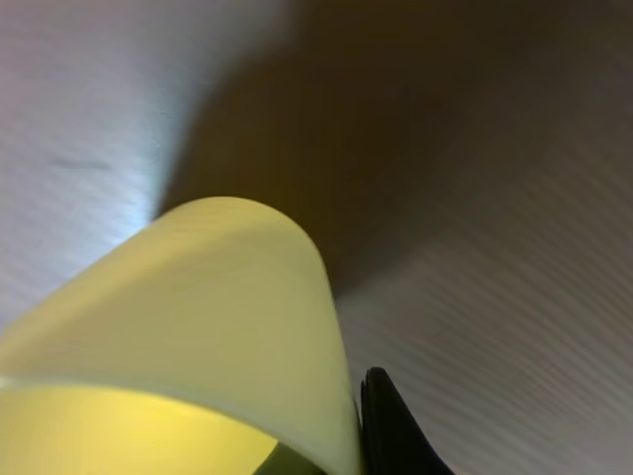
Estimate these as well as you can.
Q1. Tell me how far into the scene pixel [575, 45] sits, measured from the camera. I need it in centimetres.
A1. approximately 10.8 centimetres

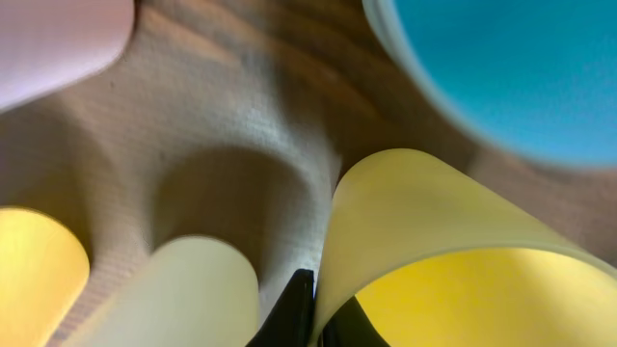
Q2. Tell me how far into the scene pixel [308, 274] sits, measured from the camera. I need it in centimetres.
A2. approximately 8.9 centimetres

